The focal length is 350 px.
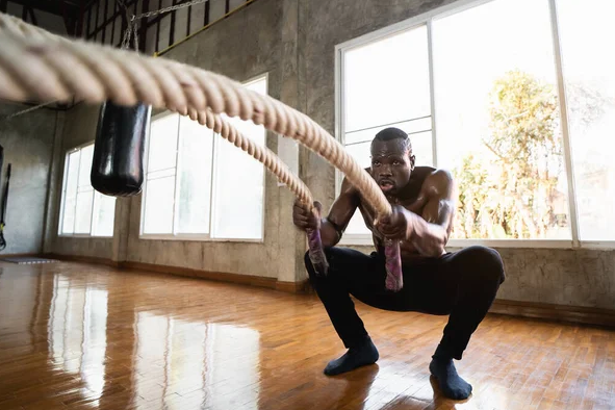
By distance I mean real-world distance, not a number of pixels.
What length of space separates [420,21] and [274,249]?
308 cm

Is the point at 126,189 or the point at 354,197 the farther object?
the point at 126,189

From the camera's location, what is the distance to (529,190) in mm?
3022

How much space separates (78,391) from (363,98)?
3733mm

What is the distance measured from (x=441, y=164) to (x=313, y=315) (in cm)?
193

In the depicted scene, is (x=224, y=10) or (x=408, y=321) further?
(x=224, y=10)

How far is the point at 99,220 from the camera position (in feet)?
27.7

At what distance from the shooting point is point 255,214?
4.84m

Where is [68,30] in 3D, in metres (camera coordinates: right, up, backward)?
(-6.54, 4.76, -9.46)

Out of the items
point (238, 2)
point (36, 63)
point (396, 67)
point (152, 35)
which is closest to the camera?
point (36, 63)

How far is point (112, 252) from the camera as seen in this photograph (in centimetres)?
726

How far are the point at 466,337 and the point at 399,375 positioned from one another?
360 millimetres

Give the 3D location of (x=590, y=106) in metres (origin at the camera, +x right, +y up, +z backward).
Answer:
(2.28, 0.79, -2.77)

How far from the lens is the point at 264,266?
4.55 metres

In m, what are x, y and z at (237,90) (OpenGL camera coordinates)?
(-0.10, 0.16, -0.49)

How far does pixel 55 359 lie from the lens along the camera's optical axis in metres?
1.72

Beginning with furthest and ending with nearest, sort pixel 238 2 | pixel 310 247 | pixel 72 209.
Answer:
pixel 72 209, pixel 238 2, pixel 310 247

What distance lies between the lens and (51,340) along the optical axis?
2.04 m

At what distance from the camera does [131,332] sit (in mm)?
2253

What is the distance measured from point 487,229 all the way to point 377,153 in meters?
2.27

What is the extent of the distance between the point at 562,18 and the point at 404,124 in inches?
61.2

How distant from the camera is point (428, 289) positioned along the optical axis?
4.71ft

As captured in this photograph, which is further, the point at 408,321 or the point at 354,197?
the point at 408,321
